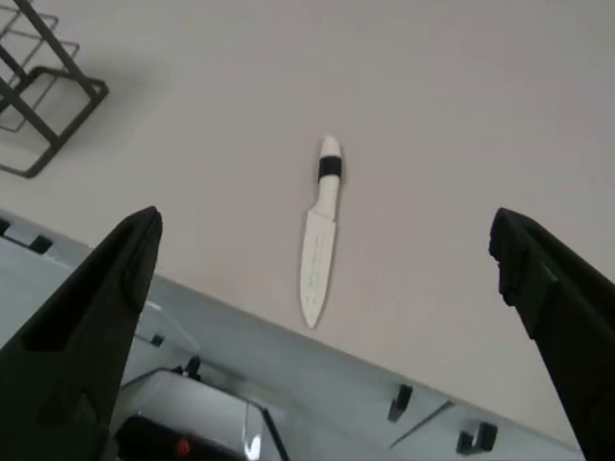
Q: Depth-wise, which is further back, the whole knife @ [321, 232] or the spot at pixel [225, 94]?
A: The spot at pixel [225, 94].
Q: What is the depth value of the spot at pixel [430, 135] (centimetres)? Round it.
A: 43 centimetres.
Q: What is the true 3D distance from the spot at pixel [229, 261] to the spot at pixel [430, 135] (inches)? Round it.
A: 9 inches
